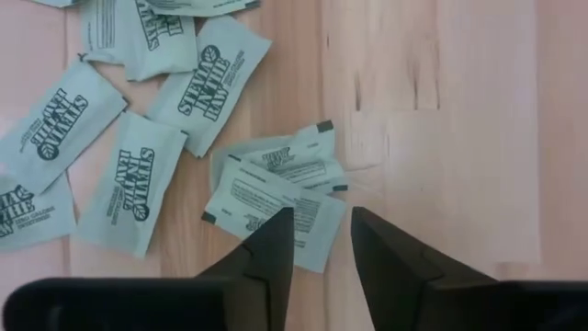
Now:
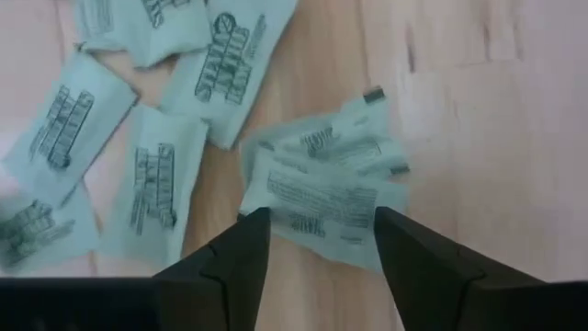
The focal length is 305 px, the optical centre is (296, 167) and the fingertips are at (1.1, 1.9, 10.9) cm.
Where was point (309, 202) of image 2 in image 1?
[264, 207]
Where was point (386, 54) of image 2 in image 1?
[338, 94]
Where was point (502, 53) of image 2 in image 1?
[426, 103]
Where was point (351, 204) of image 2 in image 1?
[298, 212]
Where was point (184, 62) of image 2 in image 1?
[171, 81]
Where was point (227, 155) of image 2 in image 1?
[199, 163]
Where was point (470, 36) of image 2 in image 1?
[404, 87]
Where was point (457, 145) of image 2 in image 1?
[387, 172]
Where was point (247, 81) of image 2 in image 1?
[223, 103]
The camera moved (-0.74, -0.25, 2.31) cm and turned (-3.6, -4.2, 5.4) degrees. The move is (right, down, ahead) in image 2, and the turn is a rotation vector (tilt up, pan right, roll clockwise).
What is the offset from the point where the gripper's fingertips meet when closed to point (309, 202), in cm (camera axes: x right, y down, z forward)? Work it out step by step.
Same point in image 1: (264, 207)
Lens distortion: small
With the camera's turn undone = (264, 207) rotated by (3.6, 4.2, -5.4) degrees = (290, 189)
Disparity in x = 290 - 309 = -19 px
Pixels from centre = 290 - 296 = -6 px
Depth = (focal length * move right - pixels from centre * move ahead) / disparity = (305 * (-0.74) - (-6) * 2.31) / (-19) = (-225.7 - (-13.86)) / (-19) = -211.84 / (-19) = 11.1 cm
Right of the camera = (x - centre x) * depth / focal length = (309 - 296) * 11.1 / 305 = 0.5 cm
Down from the camera = (y - centre y) * depth / focal length = (202 - 167) * 11.1 / 305 = 1.3 cm
Offset = (right, down, depth) - fingertips = (0.5, 1.3, 11.1) - (1.1, 1.9, 10.9) = (-0.6, -0.6, 0.2) cm
Would the fingertips close on that exact spot? yes
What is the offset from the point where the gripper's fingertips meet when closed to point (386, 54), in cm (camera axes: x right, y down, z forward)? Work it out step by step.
Same point in image 1: (338, 94)
Lens distortion: small
With the camera's turn undone = (338, 94) rotated by (3.6, 4.2, -5.4) degrees = (354, 68)
Disparity in x = 354 - 386 = -32 px
Pixels from centre = 354 - 296 = 58 px
Depth = (focal length * move right - pixels from centre * move ahead) / disparity = (305 * (-0.74) - 58 * 2.31) / (-32) = (-225.7 - 133.98) / (-32) = -359.68 / (-32) = 11.2 cm
Right of the camera = (x - centre x) * depth / focal length = (386 - 296) * 11.2 / 305 = 3.3 cm
Down from the camera = (y - centre y) * depth / focal length = (54 - 167) * 11.2 / 305 = -4.1 cm
Offset = (right, down, depth) - fingertips = (3.3, -4.1, 11.2) - (1.1, 1.9, 10.9) = (2.2, -6.0, 0.3) cm
Would the fingertips close on that exact spot? no
